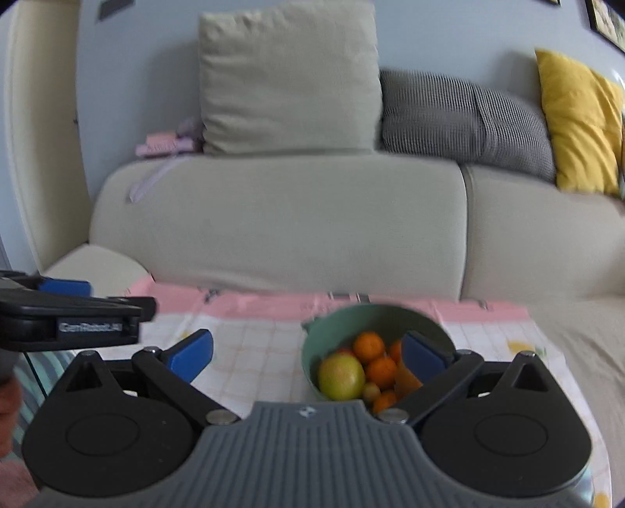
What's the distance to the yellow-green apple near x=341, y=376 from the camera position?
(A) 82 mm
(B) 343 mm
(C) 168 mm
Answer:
B
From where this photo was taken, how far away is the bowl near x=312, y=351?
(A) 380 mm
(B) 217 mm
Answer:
A
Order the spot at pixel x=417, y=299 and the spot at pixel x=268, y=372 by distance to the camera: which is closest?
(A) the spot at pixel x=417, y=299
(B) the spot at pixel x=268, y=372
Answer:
B
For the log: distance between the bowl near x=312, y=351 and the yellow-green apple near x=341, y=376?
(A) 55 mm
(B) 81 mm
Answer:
A
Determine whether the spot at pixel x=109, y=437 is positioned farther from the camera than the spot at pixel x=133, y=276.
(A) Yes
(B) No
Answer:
B
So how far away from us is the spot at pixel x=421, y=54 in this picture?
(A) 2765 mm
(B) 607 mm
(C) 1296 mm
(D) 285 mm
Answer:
B
